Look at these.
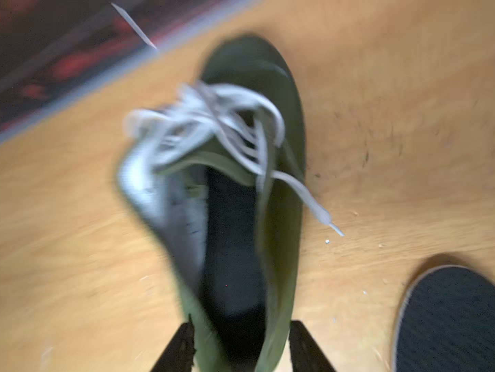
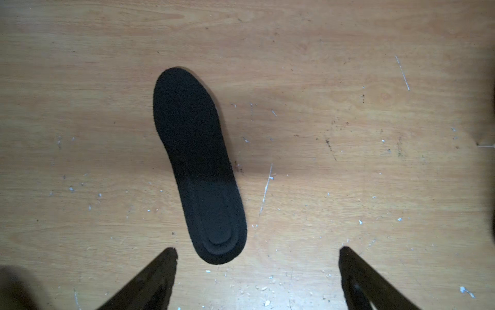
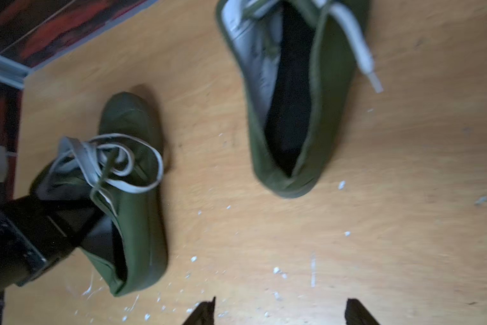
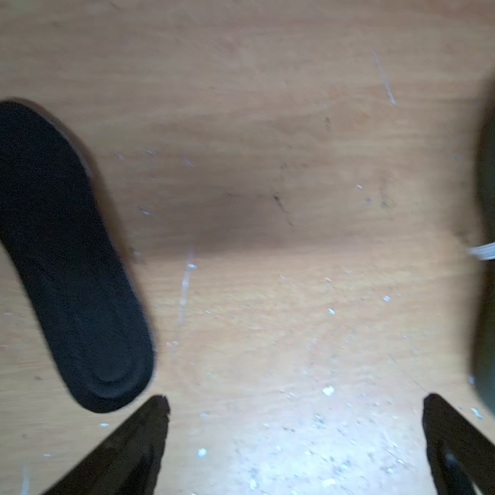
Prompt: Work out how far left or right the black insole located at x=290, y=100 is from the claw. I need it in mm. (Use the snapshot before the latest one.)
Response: right by 17

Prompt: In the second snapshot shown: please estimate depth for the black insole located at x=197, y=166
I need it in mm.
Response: 212

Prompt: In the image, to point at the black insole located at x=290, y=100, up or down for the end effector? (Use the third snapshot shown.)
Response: up

